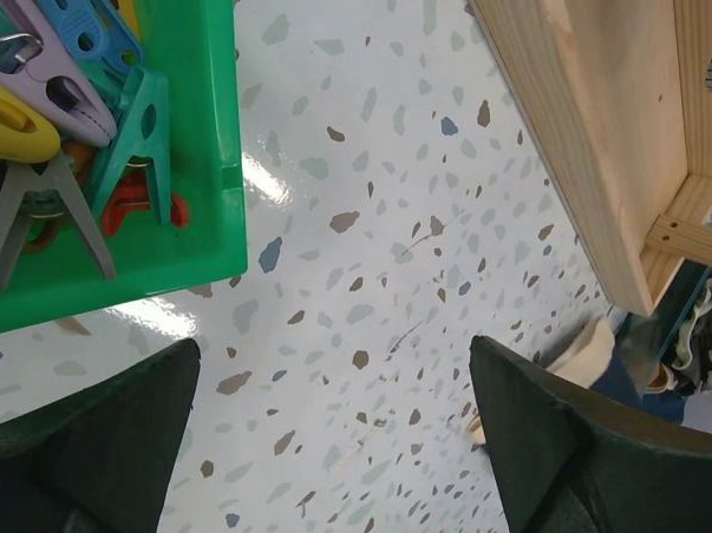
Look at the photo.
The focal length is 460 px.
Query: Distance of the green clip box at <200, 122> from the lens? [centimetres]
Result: 14.2 cm
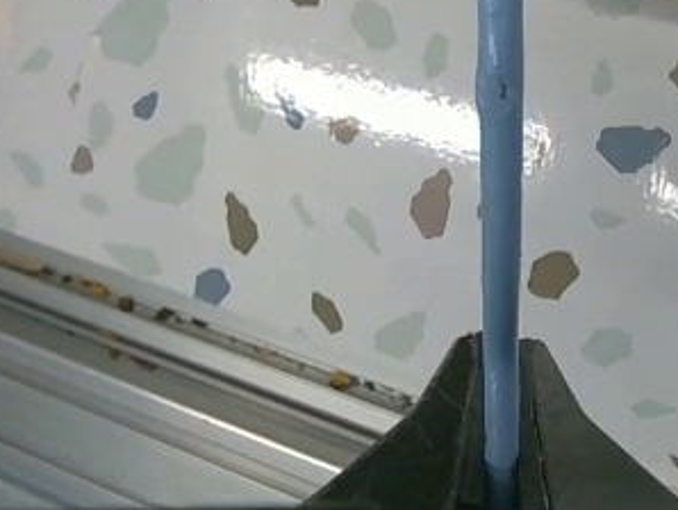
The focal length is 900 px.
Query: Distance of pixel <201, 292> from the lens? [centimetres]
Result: 30.6 cm
